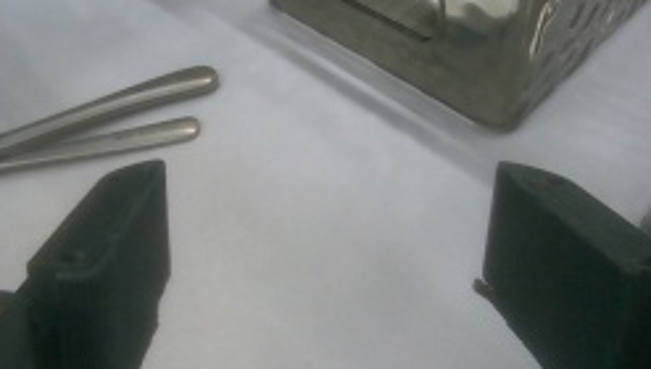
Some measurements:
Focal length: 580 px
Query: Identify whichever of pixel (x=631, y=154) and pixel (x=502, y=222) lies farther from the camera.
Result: Pixel (x=631, y=154)
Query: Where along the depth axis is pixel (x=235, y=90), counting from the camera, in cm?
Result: 27.0 centimeters
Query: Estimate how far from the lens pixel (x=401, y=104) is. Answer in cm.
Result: 25.5 centimeters
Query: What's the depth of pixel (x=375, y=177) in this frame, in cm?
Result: 23.4 centimeters
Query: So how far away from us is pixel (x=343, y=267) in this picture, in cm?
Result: 21.3 centimeters
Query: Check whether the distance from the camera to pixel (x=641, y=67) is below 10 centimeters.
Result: No
